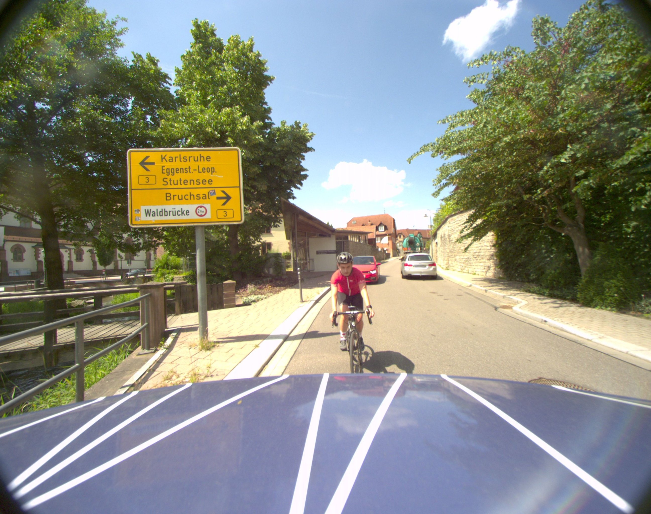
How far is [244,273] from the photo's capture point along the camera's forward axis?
44.6 ft

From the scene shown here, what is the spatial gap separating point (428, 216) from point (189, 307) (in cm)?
3168

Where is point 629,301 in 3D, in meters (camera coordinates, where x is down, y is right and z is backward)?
(0.92, 6.64, -5.01)

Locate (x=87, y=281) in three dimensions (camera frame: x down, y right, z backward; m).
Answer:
(3.30, -36.29, -34.68)

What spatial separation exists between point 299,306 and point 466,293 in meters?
6.59

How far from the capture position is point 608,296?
518cm

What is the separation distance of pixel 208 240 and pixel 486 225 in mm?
28782

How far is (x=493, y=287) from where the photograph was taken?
933cm

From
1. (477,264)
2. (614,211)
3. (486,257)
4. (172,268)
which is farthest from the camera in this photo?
(172,268)

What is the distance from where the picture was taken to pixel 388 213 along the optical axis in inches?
2420

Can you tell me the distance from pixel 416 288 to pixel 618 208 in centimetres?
639

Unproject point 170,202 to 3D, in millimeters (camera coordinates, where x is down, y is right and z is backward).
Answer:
(-895, -2451, -3575)

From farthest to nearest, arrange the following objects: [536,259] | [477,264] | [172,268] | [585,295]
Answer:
[172,268] > [477,264] > [536,259] > [585,295]

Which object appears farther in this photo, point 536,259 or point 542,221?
point 536,259

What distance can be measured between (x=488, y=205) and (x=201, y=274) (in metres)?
15.5

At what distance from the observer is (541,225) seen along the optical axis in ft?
28.5

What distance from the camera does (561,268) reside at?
6.85 metres

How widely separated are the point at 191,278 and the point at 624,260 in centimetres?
1902

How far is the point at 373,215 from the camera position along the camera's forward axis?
6278 centimetres

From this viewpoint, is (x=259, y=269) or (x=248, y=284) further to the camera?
(x=259, y=269)

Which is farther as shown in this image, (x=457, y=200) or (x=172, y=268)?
(x=172, y=268)

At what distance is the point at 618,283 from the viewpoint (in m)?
5.16

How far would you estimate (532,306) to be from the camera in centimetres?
633
